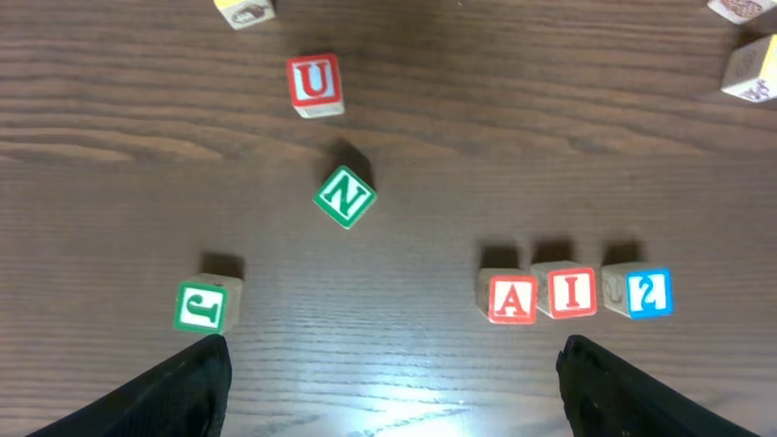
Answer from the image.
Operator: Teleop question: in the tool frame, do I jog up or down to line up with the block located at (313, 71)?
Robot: up
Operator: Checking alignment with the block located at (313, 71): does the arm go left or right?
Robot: left
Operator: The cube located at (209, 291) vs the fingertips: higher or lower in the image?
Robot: higher
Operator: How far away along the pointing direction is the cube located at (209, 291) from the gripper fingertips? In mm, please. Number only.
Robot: 125
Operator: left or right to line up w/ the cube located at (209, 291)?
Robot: left
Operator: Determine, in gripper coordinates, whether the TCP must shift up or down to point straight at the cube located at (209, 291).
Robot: down
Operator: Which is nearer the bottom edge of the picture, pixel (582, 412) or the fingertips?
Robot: pixel (582, 412)
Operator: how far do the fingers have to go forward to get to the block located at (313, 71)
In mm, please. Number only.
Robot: 182
